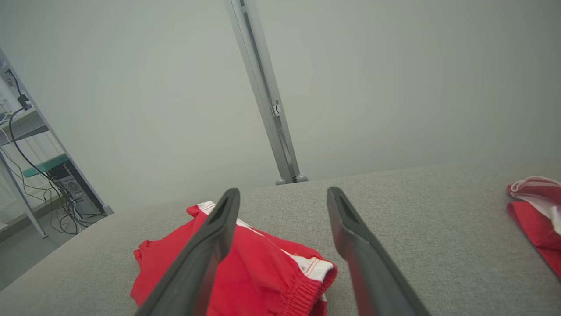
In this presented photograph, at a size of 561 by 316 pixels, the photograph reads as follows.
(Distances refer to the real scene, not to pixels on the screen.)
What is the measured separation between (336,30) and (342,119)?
229mm

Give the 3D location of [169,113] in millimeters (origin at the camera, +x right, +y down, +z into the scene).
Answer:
(-379, -148, 739)

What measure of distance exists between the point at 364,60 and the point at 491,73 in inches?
11.62

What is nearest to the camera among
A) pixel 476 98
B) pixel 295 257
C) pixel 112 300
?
pixel 295 257

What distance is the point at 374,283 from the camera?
6.1 cm

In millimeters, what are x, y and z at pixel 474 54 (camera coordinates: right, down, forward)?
(454, -238, 480)

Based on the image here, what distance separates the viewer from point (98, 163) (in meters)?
0.924

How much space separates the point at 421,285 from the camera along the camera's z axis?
0.609 feet

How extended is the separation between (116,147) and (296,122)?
0.742 m

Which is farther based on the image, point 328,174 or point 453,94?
point 328,174

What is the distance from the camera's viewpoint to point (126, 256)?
0.350m

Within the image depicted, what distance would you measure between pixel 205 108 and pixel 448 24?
0.680 metres

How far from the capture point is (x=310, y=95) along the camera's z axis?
619 mm

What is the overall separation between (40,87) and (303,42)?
1.032 m

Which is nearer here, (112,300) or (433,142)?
(112,300)

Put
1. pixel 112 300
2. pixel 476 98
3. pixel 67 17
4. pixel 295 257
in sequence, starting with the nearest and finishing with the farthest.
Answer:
pixel 295 257, pixel 112 300, pixel 476 98, pixel 67 17

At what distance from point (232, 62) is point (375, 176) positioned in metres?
0.497

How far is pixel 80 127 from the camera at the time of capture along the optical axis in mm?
852

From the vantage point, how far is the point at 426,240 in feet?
0.738

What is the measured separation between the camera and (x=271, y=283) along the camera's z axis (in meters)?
0.169

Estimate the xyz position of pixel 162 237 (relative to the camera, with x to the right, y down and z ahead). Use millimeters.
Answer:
(-203, 139, 372)

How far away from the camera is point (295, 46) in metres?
0.573
